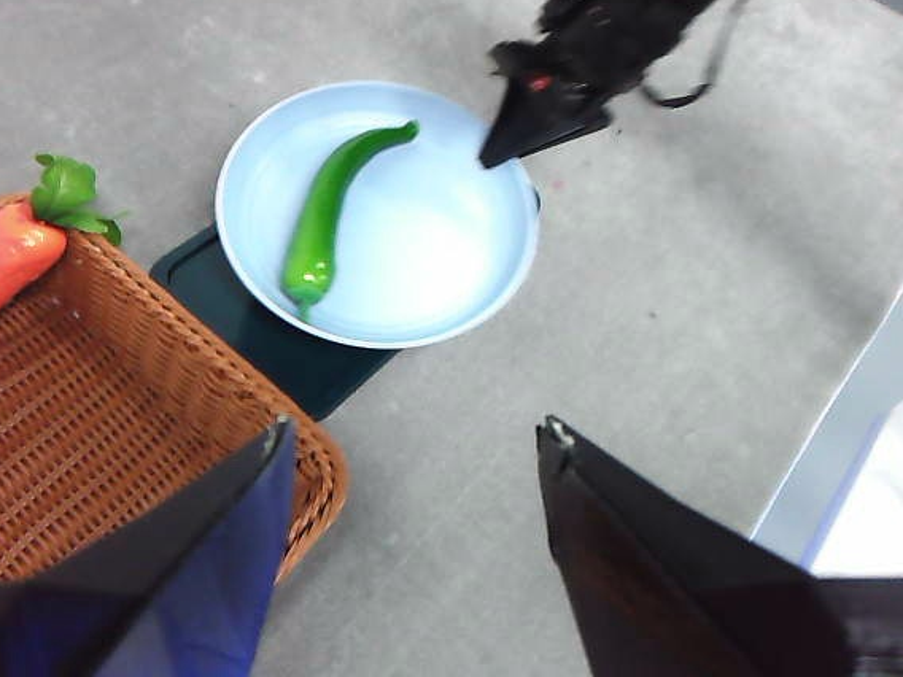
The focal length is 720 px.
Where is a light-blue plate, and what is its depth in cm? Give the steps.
Pixel: (447, 255)
Edge pixels: (215, 215), (538, 215)
Size in pixels = 538 - 215 = 323 px
Real size ≈ 21.9 cm
Depth = focal length * real size / size in pixels = 720 * 21.9 / 323 = 48.8 cm
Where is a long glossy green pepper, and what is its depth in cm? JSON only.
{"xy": [329, 215], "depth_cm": 49.2}
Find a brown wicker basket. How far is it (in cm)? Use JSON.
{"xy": [91, 441], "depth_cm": 41.9}
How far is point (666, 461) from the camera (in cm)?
46.1
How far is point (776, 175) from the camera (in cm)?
61.1
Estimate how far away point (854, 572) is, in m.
0.43
